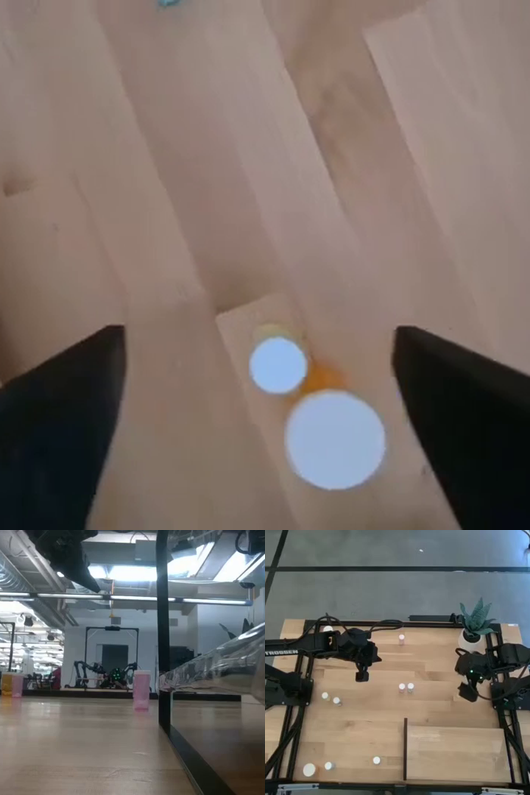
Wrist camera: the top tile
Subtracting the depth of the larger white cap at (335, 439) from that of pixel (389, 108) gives 5.9 centimeters.
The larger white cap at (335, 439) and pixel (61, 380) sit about 17.6 centimeters from each other.
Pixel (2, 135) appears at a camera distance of 27.6 centimeters.
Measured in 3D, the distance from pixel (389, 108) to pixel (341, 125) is 2.8 centimeters.
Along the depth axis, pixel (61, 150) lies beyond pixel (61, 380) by 20.6 centimeters.
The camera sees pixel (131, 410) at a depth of 28.6 centimeters.
